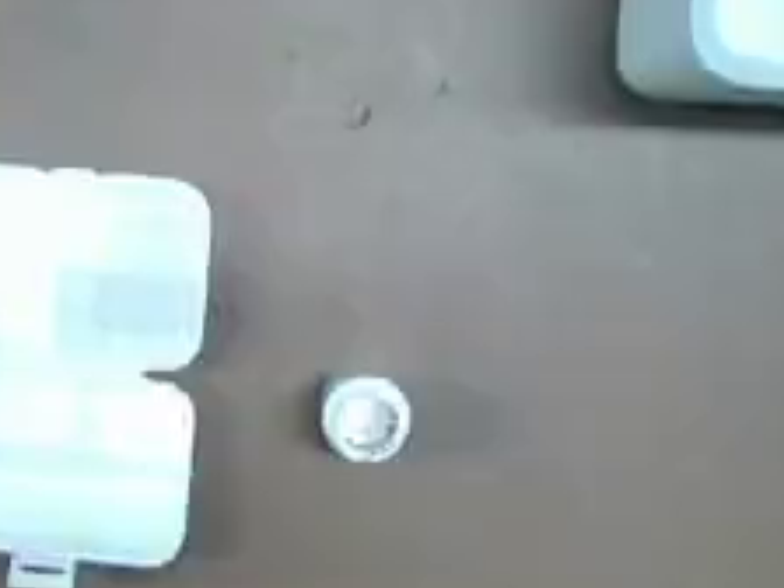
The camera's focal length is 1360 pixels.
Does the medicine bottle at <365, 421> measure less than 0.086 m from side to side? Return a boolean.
true

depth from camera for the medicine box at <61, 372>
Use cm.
It's roughly 54.3 cm from the lens.

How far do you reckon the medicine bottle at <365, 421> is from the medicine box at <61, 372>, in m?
approx 0.123 m

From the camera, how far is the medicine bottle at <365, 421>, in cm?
Roughly 52.1 cm from the viewpoint.

